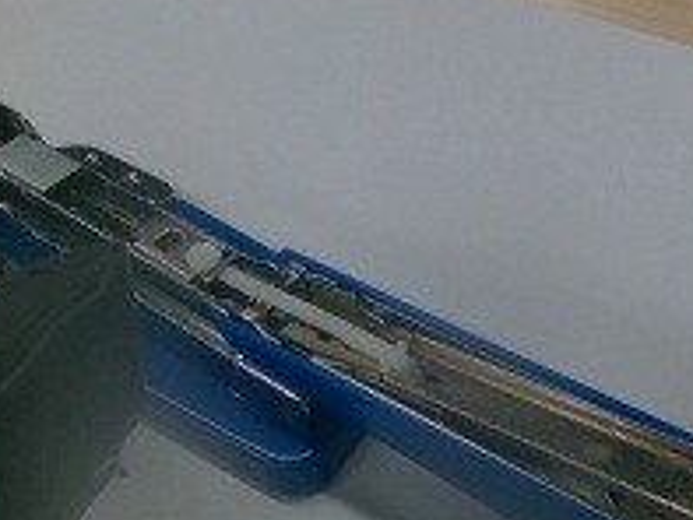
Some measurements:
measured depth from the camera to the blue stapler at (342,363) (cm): 15
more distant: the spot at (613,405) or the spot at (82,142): spot at (82,142)
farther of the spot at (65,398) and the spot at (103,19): spot at (103,19)
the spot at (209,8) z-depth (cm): 33
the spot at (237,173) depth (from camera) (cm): 25
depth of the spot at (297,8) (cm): 33
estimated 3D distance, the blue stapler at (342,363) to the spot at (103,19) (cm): 24
